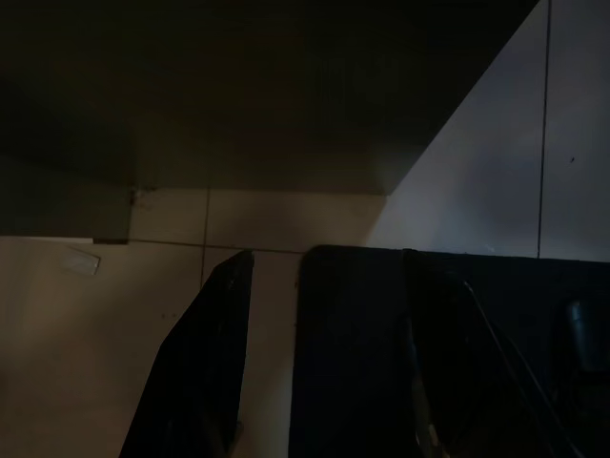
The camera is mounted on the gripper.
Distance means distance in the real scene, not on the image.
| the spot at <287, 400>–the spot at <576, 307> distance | 51 cm |
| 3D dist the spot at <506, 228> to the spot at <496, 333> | 65 cm |
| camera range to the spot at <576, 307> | 61 cm |
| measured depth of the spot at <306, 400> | 66 cm |
